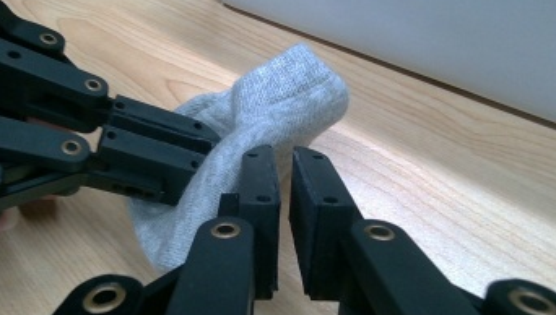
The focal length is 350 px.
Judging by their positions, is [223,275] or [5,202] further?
[5,202]

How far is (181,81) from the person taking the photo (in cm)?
19.4

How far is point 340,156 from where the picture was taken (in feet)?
0.506

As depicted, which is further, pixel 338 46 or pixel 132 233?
pixel 338 46

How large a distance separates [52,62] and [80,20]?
179 mm

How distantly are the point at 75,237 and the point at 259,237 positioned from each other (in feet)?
0.346

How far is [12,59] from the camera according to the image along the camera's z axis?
0.095 meters

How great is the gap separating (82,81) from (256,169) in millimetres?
60

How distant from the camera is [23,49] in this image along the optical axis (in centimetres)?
10.0

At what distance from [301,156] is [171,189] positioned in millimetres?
39

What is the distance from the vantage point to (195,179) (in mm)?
94

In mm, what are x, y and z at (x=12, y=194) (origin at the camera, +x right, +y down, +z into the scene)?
(-72, 10, 90)

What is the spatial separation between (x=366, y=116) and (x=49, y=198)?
0.491 ft

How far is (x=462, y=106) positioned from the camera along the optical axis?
16.5 cm

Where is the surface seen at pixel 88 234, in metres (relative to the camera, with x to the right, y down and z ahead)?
(-0.079, 0.032, 0.141)

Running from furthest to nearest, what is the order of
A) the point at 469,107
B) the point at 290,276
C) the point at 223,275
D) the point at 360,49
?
the point at 360,49, the point at 469,107, the point at 290,276, the point at 223,275

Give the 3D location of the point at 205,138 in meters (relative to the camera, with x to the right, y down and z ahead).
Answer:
(-0.022, -0.006, 0.108)

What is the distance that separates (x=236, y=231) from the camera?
67 mm

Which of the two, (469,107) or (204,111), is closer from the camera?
(204,111)

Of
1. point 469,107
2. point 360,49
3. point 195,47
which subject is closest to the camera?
point 469,107

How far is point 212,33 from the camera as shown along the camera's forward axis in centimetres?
21.9

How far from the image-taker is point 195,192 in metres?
0.092
